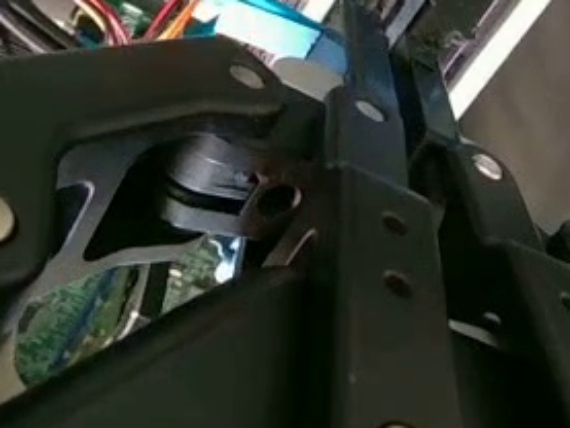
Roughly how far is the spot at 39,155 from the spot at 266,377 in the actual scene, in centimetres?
About 3.1 cm.
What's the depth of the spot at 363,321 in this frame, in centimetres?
7.7 cm from the camera.
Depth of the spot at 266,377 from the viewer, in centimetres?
I'd say 7.6 cm.
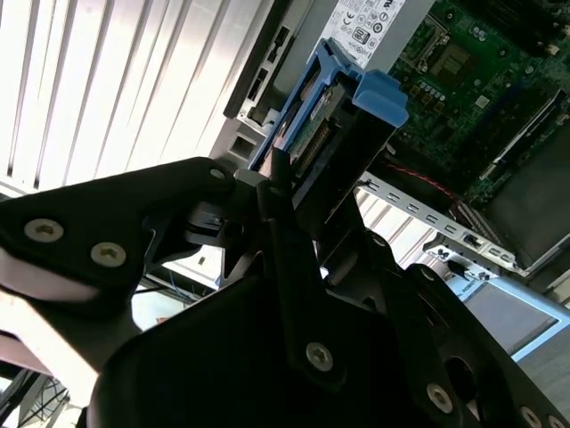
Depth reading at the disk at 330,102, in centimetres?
The depth is 13.7 cm.
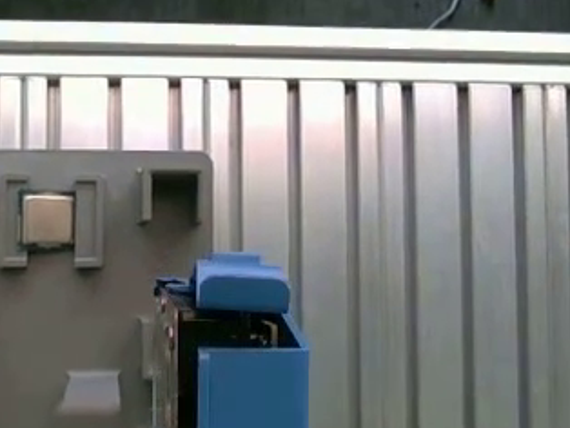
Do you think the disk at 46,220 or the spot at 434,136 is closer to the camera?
The disk at 46,220 is closer.
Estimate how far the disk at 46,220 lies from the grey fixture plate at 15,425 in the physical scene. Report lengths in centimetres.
It comes to 13.0 cm.
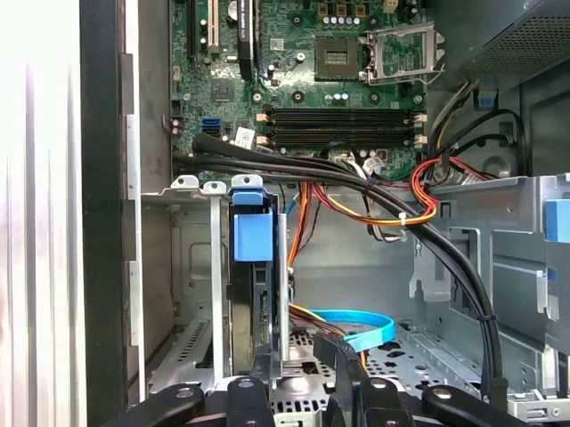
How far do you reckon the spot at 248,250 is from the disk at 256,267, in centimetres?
Straight line: 1.3 cm.
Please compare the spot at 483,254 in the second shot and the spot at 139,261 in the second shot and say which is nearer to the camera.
Pretty sure it's the spot at 139,261 in the second shot.
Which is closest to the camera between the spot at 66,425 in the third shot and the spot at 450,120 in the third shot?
The spot at 66,425 in the third shot is nearer the lens.
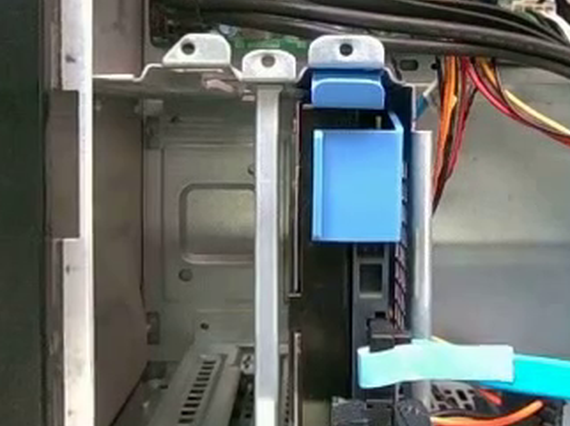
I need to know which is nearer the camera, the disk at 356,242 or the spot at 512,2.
Should be the disk at 356,242.
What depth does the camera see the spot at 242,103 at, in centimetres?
Around 31.3 cm.
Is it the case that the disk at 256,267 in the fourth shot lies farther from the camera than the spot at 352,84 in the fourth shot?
Nope
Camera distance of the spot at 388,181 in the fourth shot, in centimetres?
It's about 33.6 cm away.
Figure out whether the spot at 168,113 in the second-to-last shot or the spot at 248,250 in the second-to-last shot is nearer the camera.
The spot at 248,250 in the second-to-last shot, by the look of it.
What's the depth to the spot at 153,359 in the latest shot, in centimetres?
The camera is 32.1 cm from the spot at 153,359 in the latest shot.
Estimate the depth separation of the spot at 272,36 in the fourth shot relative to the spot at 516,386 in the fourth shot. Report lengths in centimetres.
Something like 11.6 cm.
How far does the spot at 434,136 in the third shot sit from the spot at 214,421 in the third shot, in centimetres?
I'd say 41.6 cm.
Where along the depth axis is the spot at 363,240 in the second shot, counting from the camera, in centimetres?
I'd estimate 11.7 cm.
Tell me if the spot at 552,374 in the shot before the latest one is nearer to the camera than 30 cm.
Yep
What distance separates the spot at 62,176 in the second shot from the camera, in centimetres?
That's 52.8 cm.
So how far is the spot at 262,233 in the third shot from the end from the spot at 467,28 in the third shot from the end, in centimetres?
I get 108.2 cm.
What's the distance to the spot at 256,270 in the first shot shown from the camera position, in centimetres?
It's about 9.0 cm away.
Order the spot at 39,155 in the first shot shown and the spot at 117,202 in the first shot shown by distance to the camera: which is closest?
I'd say the spot at 39,155 in the first shot shown.
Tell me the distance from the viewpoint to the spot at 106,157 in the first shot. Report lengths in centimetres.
Looks like 9.3 cm.
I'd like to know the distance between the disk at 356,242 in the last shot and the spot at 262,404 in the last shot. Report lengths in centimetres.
Just about 4.5 cm.
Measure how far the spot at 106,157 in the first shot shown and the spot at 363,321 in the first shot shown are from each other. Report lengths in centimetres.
approx 3.6 cm
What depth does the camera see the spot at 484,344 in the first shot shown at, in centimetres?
The camera is 9.4 cm from the spot at 484,344 in the first shot shown.
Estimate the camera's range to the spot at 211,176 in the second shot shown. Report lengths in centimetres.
The camera is 10.8 cm from the spot at 211,176 in the second shot shown.
